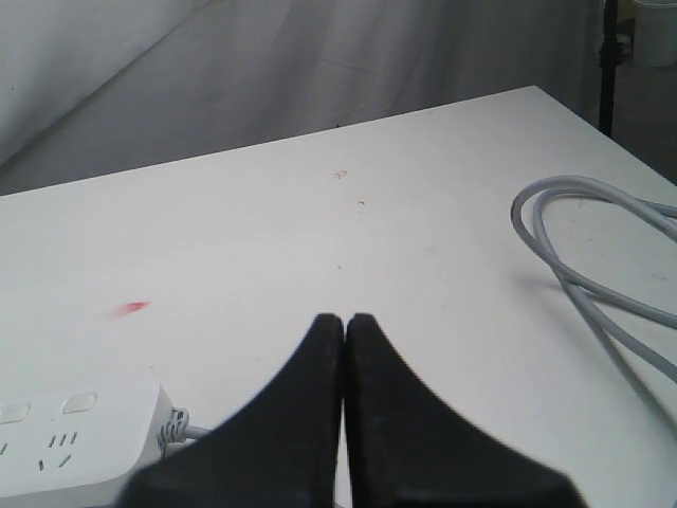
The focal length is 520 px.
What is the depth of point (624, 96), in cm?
219.3
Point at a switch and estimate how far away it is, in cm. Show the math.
Pixel: (80, 402)
Opposite edges: (65, 405), (95, 400)
Span in the image = √((95 − 65)² + (405 − 400)²) = 30 px
Real span ≈ 1.8 cm
Depth = focal length × real span ÷ span in the image = 520 × 1.8 ÷ 30 = 31.2 cm
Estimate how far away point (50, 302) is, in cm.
46.1
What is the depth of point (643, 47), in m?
2.40
